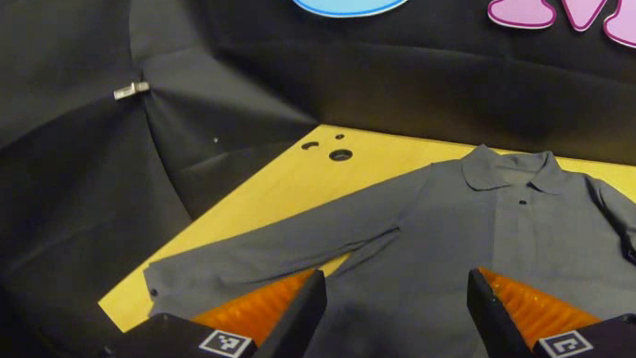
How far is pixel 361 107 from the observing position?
0.669 meters

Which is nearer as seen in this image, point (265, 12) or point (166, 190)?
point (265, 12)

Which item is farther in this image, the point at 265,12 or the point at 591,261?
the point at 265,12

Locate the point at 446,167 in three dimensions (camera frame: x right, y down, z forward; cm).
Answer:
(24.9, -2.1, 54.0)

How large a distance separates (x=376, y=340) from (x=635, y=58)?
0.642 m

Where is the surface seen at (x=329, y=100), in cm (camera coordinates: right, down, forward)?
(2.3, -21.3, 70.0)

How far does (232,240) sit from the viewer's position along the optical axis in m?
0.472

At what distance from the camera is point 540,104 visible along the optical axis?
428 mm

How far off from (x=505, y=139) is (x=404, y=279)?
1.367ft

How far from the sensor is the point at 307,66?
640 millimetres

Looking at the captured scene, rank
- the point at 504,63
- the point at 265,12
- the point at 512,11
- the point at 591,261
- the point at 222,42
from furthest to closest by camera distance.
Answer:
the point at 222,42 > the point at 265,12 > the point at 504,63 > the point at 512,11 > the point at 591,261

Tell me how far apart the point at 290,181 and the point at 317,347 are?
392 mm

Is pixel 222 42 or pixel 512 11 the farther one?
pixel 222 42

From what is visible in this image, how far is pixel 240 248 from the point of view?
45.3 centimetres

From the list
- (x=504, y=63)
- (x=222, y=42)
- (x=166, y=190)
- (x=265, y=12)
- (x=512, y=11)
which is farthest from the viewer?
(x=166, y=190)

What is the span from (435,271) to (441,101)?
0.387m

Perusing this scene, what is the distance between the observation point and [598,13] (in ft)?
0.774

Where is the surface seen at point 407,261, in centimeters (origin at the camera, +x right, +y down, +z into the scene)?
(11.5, 13.1, 38.0)

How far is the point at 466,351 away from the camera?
24.6cm

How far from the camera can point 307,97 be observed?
0.721 metres

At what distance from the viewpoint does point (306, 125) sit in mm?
819

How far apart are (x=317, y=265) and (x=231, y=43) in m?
0.638

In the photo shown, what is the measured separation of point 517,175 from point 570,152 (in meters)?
0.162
